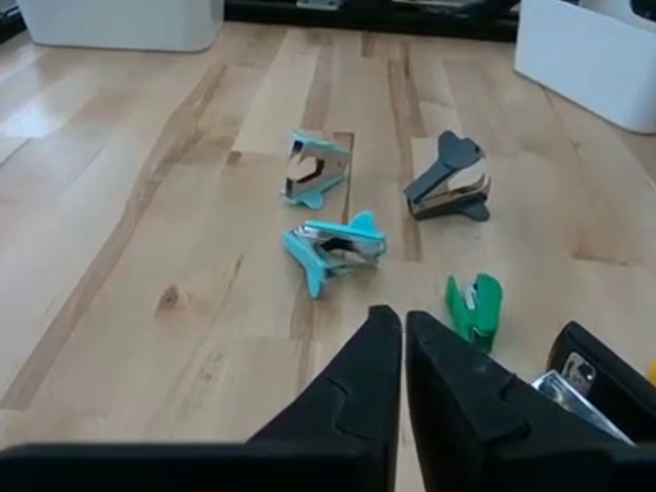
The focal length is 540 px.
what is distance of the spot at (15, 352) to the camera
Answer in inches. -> 8.0 inches.
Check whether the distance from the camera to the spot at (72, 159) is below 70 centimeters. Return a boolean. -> True
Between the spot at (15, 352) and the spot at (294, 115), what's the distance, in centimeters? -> 24.8 centimeters.
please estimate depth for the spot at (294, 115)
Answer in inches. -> 15.4 inches.
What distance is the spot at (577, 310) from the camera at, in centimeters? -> 23.4 centimeters.
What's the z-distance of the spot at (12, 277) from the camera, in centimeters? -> 23.5 centimeters.
